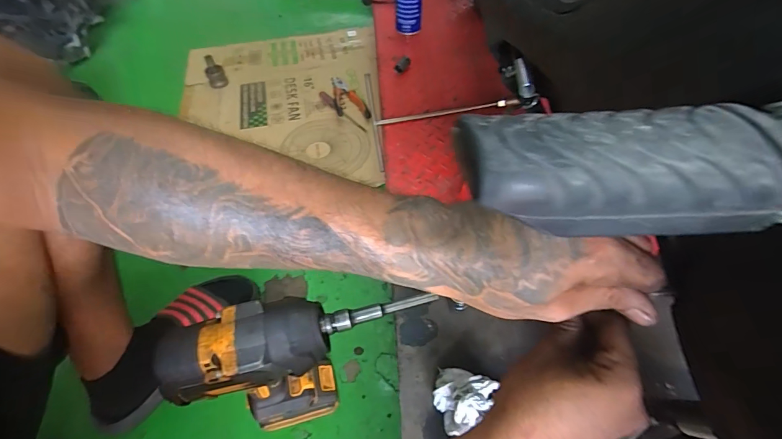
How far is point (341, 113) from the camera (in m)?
0.94
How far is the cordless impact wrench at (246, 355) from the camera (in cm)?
44.5
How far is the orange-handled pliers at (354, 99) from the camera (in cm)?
98.5
